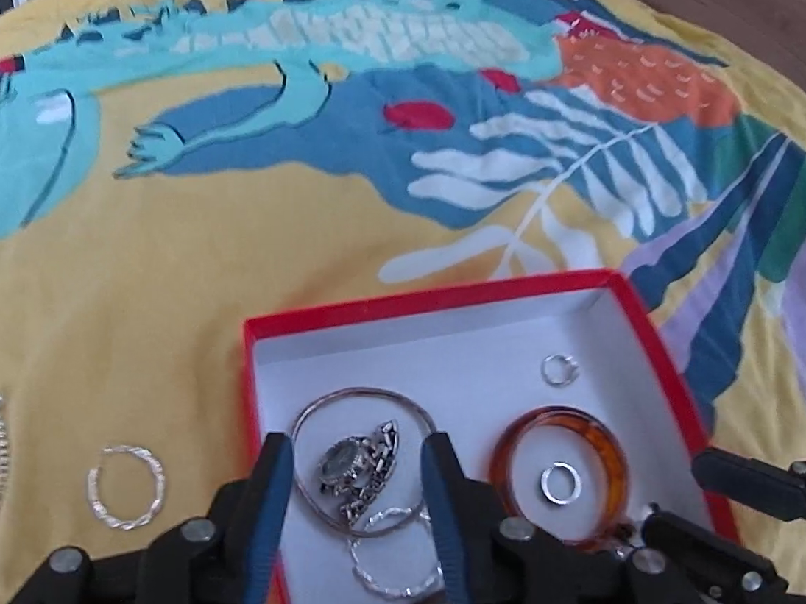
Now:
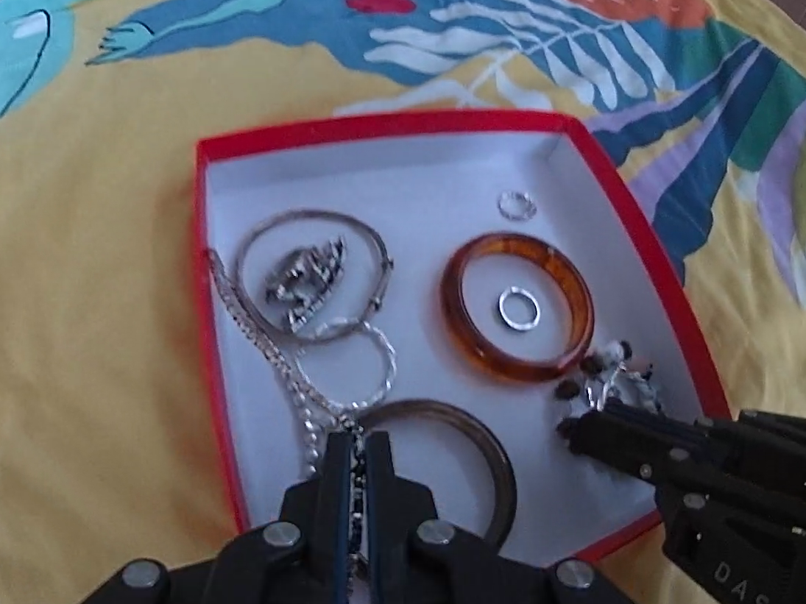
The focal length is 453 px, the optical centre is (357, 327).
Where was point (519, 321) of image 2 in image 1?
[560, 496]
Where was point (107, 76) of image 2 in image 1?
[137, 195]
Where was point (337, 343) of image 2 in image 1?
[392, 534]
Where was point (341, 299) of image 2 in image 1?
[394, 487]
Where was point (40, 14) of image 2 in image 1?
[65, 96]
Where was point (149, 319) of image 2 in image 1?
[201, 500]
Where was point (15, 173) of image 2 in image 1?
[44, 304]
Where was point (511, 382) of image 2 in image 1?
hidden
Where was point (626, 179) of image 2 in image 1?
[663, 324]
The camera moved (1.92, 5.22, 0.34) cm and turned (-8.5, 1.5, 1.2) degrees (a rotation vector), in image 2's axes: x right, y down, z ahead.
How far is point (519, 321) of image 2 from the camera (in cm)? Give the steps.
Match in image 1: (560, 496)
Lens distortion: too large to triangulate
Depth by eye ~ 19.9 cm
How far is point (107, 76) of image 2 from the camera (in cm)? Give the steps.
Match in image 1: (137, 195)
Lens distortion: too large to triangulate
Depth by eye ~ 24.8 cm
